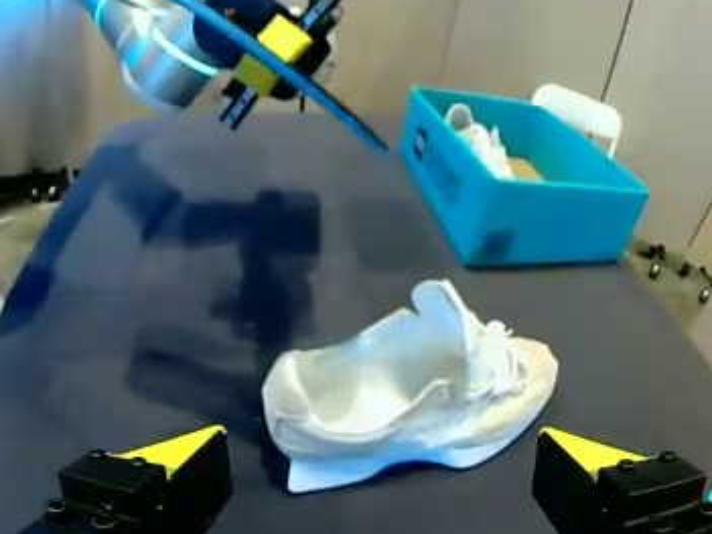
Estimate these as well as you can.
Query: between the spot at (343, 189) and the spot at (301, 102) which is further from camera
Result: The spot at (301, 102)
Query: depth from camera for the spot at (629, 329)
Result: About 0.507 m
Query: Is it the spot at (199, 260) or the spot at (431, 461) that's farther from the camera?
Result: The spot at (199, 260)
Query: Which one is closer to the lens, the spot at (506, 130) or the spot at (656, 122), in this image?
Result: The spot at (506, 130)
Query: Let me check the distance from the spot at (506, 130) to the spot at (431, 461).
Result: About 0.716 m
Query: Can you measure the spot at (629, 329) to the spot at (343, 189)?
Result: About 0.497 m
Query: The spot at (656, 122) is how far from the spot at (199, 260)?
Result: About 2.146 m
